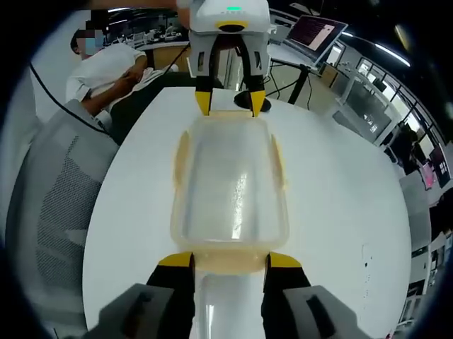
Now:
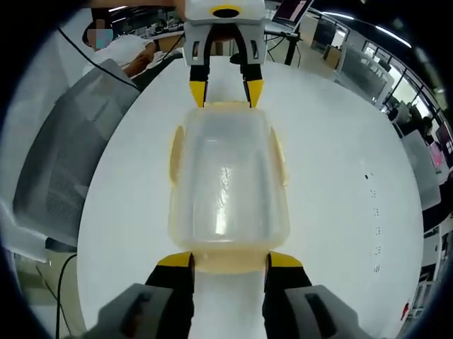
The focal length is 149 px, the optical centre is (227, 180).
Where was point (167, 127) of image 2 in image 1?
[157, 237]
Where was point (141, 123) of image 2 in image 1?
[121, 218]
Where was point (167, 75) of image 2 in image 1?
[152, 120]
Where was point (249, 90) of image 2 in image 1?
moved
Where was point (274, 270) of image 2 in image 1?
on the gripper
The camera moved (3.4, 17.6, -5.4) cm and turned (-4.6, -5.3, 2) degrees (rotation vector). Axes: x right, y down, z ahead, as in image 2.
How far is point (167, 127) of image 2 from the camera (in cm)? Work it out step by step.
In image 1: (157, 237)
Lens distortion: too large to triangulate
Depth ≈ 26.3 cm
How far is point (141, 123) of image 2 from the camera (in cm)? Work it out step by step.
In image 1: (121, 218)
Lens distortion: too large to triangulate
Depth ≈ 26.9 cm
